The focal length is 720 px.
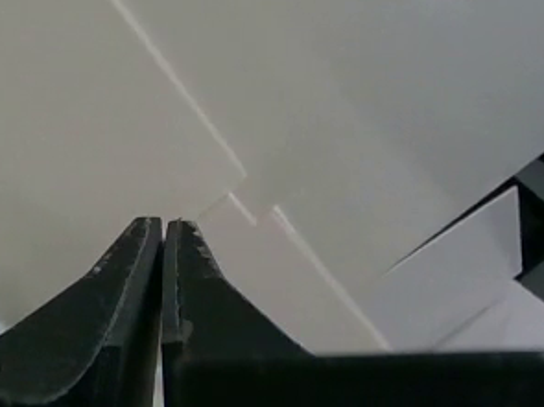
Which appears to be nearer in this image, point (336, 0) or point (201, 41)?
point (201, 41)

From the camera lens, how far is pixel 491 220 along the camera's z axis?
72.74 inches

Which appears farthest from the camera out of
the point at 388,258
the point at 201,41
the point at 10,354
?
the point at 388,258

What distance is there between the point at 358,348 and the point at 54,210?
1.487 ft

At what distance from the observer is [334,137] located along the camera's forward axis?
1.229 m

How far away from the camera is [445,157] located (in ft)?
4.930

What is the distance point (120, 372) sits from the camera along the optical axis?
0.080 m

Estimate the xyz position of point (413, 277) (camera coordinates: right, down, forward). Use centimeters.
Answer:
(34.0, 17.7, 181.9)

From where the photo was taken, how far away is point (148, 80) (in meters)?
0.890

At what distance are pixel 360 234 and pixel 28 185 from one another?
2.643ft

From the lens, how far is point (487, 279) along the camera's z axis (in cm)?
213.0

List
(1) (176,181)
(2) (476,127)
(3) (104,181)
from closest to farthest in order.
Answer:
(3) (104,181) < (1) (176,181) < (2) (476,127)

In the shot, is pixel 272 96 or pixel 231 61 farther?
pixel 272 96

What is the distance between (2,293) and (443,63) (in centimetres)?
81.6

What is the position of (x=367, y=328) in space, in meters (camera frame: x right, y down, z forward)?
(0.128, 0.170, 1.017)

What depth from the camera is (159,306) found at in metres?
0.128

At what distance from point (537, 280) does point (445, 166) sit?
269.2 centimetres

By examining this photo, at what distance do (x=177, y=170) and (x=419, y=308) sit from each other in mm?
1133

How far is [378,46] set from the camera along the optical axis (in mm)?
1125

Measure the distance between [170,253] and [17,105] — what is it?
0.738 m

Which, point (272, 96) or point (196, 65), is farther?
point (272, 96)

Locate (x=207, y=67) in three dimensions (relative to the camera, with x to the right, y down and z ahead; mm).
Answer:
(-87, -182, 947)

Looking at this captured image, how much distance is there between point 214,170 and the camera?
109.7 centimetres
